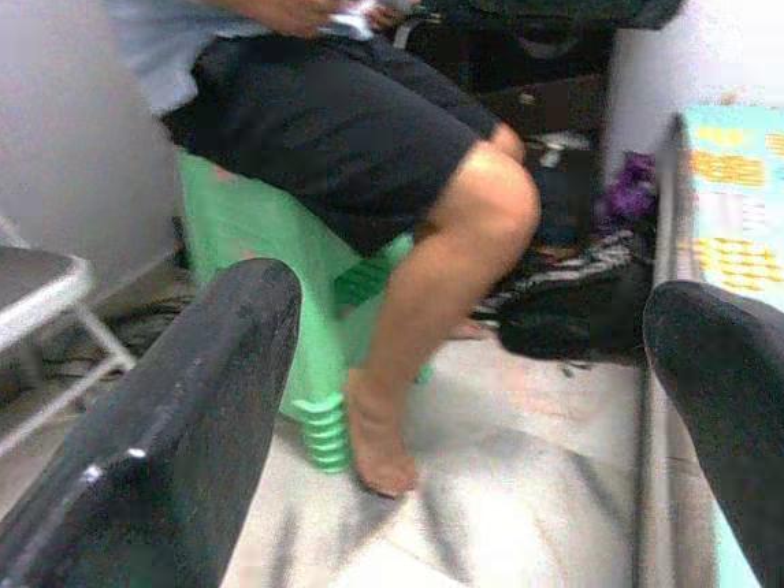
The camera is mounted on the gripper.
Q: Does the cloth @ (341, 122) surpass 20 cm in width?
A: Yep.
